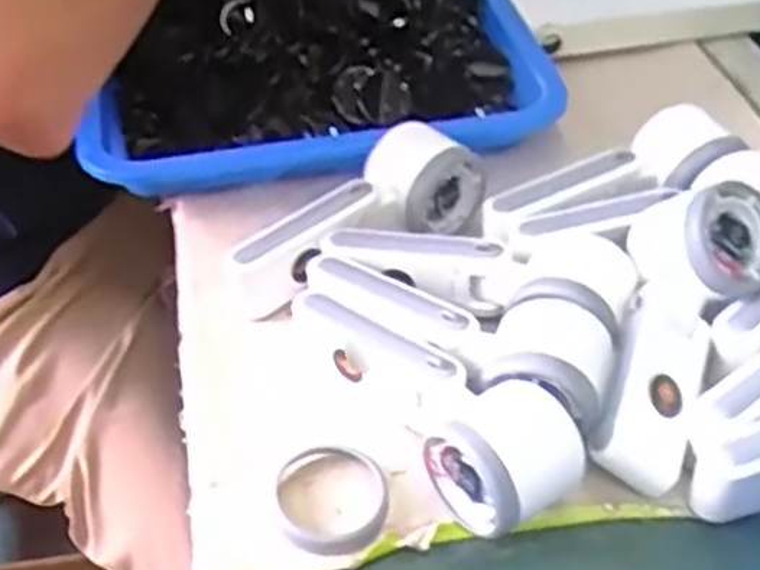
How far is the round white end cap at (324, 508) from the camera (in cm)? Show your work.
Opposite edges: (275, 499), (389, 499)
Real size ≈ 5.6 cm
Size in the image = 389 − 275 = 114 px
Focal length ≈ 910 px
Distance = focal length × real size / size in the image = 910 × 5.6 / 114 = 44.7 cm
